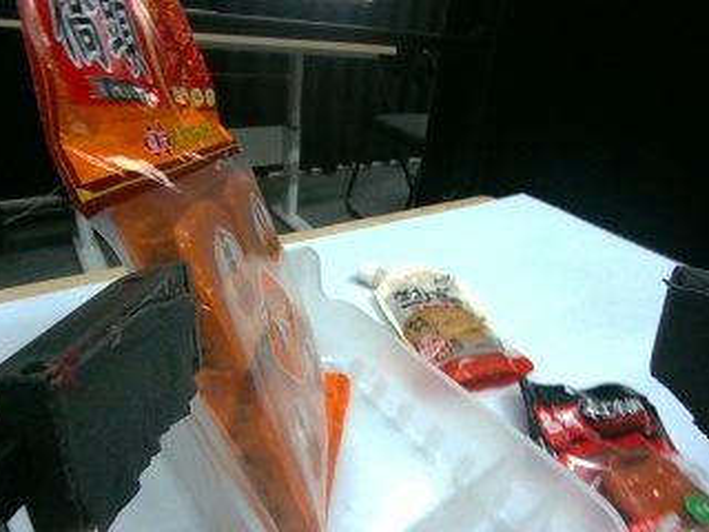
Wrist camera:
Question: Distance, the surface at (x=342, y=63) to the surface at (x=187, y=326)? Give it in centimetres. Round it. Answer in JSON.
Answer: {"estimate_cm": 248}

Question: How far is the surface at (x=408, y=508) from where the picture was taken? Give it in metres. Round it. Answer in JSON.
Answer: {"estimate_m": 0.26}

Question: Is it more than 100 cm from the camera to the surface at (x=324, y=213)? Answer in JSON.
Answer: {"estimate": true}

